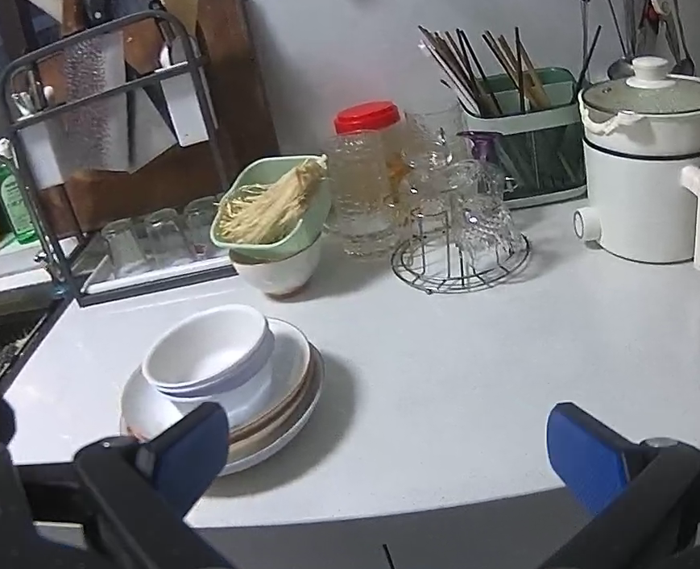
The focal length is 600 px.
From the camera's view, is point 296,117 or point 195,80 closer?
point 195,80

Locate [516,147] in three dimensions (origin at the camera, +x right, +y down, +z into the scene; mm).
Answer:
(223, -185, 768)

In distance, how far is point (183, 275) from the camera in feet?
2.705

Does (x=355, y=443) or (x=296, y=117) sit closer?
(x=355, y=443)

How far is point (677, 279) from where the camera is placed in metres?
0.580

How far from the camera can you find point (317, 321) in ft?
2.210

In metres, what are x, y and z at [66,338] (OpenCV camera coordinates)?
(-0.398, 0.077, 0.769)

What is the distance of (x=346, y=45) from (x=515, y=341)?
502 mm

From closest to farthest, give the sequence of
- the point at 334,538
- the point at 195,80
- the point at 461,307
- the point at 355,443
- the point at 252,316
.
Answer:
the point at 334,538, the point at 355,443, the point at 252,316, the point at 461,307, the point at 195,80

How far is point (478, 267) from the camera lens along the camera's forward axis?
668 millimetres

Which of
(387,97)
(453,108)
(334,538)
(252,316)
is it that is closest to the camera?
(334,538)

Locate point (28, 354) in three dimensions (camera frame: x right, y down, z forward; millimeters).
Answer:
(-455, 100, 755)

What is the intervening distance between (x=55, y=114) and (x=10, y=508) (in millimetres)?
768

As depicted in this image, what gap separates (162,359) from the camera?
1.756 feet

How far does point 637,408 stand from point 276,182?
1.486 feet

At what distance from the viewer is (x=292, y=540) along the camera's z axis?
1.438 feet

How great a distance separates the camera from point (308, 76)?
2.765 feet

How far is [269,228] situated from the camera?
683mm

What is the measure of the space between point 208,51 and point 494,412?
62.5 centimetres

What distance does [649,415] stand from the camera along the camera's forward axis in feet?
1.428

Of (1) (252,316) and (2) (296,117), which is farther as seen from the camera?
(2) (296,117)

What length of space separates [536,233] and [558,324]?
20.4 cm

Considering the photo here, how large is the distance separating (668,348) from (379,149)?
41.8 centimetres
